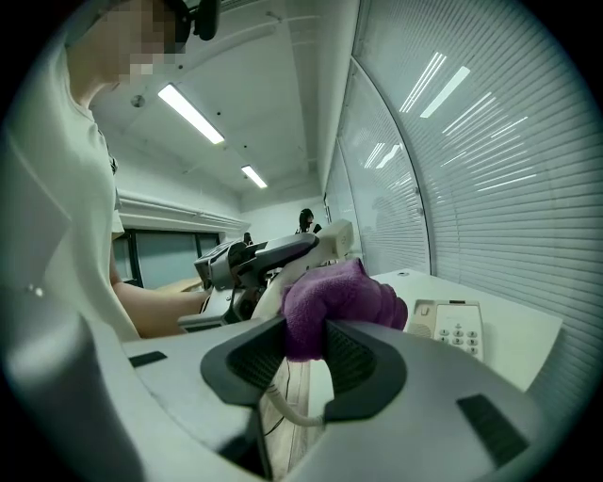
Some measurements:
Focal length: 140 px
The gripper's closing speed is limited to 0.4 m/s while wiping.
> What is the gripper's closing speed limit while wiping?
0.4 m/s
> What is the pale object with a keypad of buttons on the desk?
It is a desk telephone.
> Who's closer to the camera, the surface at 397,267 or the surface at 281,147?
the surface at 397,267
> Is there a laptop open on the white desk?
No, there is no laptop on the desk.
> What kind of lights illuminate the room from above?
Long, bright white strip lights on the ceiling illuminate the room.
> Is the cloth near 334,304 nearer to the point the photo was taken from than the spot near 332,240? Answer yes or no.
yes
